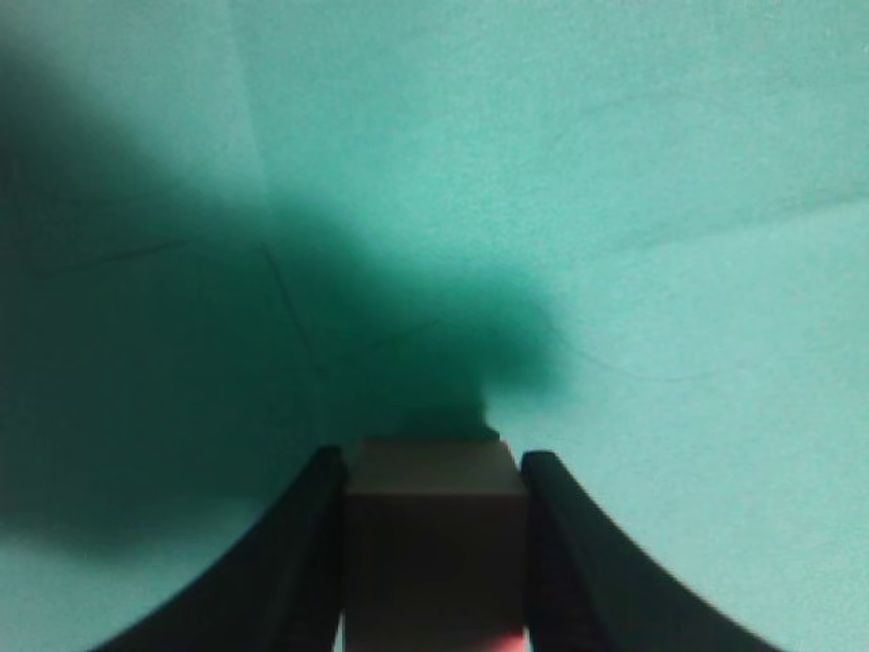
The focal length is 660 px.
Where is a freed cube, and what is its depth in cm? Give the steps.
Pixel: (436, 508)
Edges: (345, 545), (524, 547)
Apparent size = √((524 - 345)² + (547 - 545)²) = 179 px
Physical size ≈ 2.8 cm
Depth = focal length × physical size / apparent size = 660 × 2.8 / 179 = 10.3 cm
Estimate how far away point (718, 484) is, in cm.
14.5
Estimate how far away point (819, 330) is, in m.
0.145
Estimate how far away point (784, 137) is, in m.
0.141
